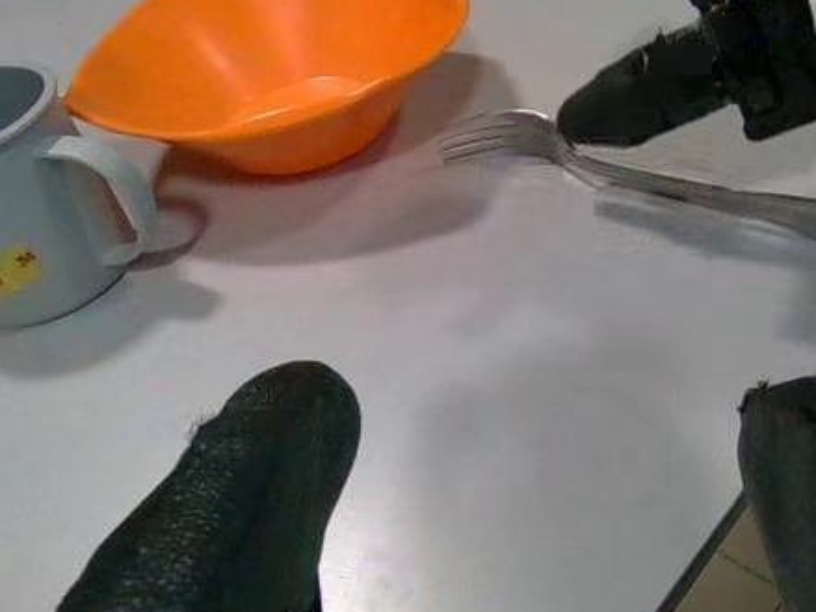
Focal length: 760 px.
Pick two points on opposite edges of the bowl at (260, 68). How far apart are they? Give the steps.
Physical size ~ 16.4 cm
Endpoints: (70, 87), (447, 50)
Size in the image = sqrt((447 - 70)**2 + (87 - 50)**2) = 379 px
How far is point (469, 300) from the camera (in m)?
0.29
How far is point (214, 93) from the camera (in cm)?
38.5
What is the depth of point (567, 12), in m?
0.44
